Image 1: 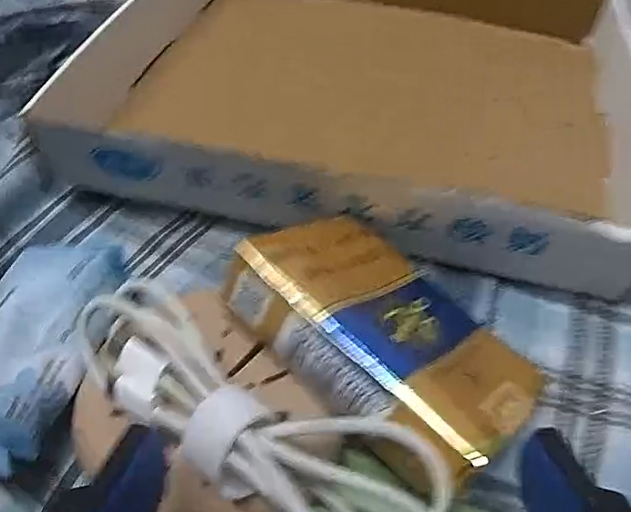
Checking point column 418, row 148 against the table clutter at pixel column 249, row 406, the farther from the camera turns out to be point column 418, row 148.
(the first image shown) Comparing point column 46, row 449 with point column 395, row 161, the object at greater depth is point column 395, row 161.
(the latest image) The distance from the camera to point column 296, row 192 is 19 cm.
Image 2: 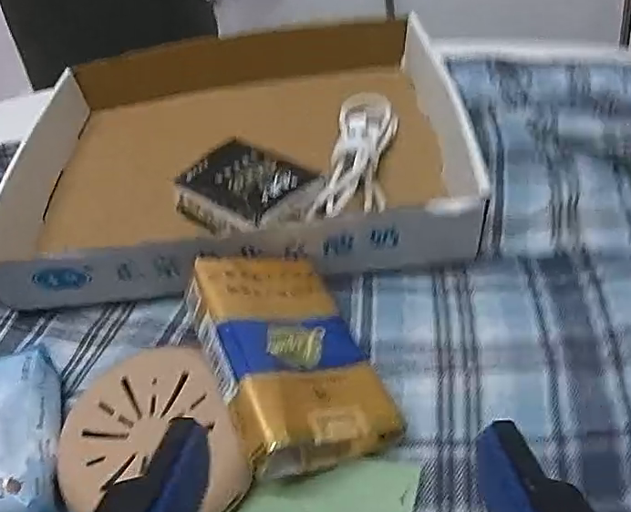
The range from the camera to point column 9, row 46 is 192 cm.
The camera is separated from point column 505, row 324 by 22 cm.
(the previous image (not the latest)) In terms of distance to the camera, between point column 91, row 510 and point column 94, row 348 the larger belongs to point column 94, row 348.
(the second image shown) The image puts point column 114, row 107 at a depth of 38 cm.
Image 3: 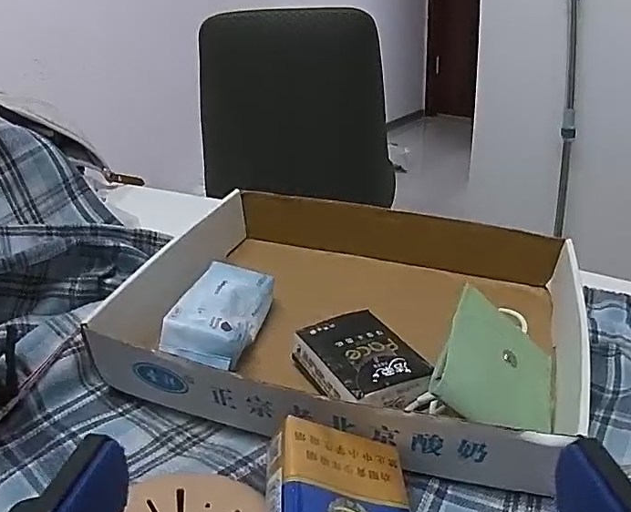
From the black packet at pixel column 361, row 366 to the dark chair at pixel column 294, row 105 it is 87 cm.
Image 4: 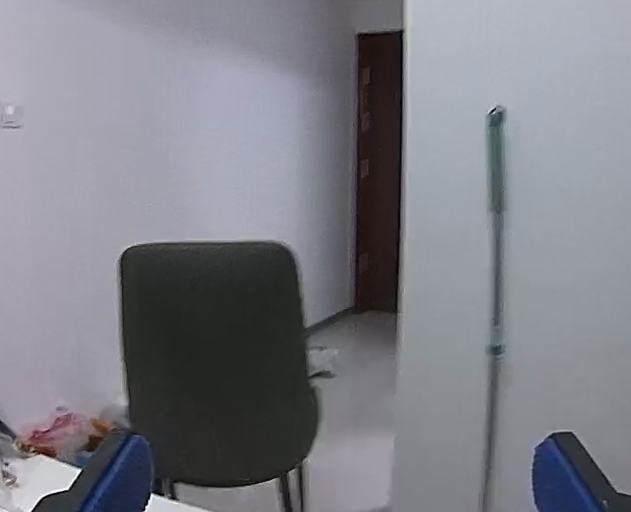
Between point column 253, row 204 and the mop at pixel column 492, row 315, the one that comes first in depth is the mop at pixel column 492, row 315.
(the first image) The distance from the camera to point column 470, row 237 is 18 cm.
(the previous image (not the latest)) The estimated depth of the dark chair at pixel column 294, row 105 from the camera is 106 cm.
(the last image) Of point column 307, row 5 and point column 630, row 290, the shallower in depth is point column 630, row 290.
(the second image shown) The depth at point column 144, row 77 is 36 cm.
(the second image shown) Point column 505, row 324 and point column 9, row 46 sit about 232 cm from each other.
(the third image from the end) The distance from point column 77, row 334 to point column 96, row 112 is 20 cm.
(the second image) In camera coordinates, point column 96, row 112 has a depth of 38 cm.
